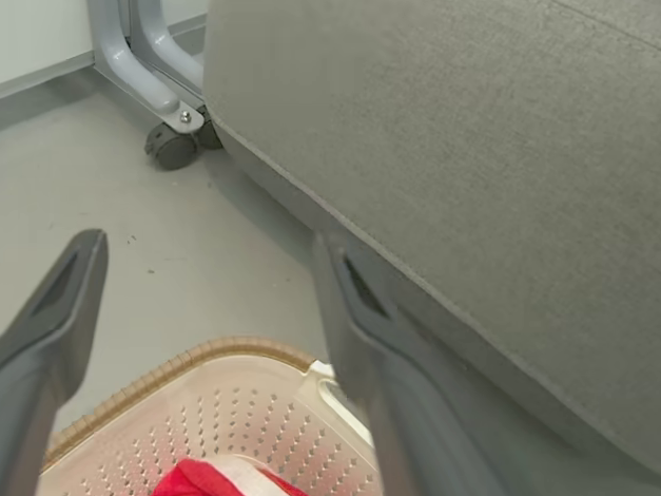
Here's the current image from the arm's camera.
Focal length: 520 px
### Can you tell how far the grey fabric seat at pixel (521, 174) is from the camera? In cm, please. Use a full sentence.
The grey fabric seat at pixel (521, 174) is at a depth of 34.9 centimetres.

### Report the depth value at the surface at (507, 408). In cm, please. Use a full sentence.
The distance from the camera to the surface at (507, 408) is 52.1 centimetres.

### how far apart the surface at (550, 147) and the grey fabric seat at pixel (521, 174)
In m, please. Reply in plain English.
Straight-line distance, the surface at (550, 147) to the grey fabric seat at pixel (521, 174): 0.023 metres.

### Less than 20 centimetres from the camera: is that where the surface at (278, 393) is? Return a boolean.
false

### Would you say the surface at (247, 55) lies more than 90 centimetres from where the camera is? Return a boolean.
false

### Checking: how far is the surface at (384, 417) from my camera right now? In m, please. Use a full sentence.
The z-distance from the camera to the surface at (384, 417) is 0.082 metres.

